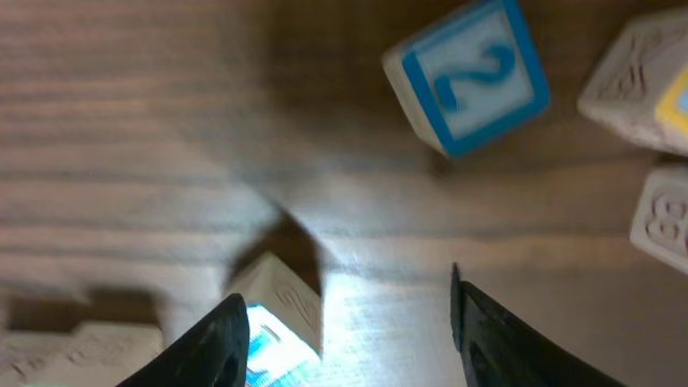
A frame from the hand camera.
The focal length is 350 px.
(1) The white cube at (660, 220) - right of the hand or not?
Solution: Yes
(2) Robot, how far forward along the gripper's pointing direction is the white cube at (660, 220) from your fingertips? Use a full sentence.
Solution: Along the gripper's pointing direction, the white cube at (660, 220) lies ahead of the fingertips by 3.4 centimeters.
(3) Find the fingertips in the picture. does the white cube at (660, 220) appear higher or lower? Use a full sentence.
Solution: The white cube at (660, 220) is higher in the picture.
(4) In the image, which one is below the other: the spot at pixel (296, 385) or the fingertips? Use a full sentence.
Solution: The spot at pixel (296, 385) appears below the fingertips in the image.
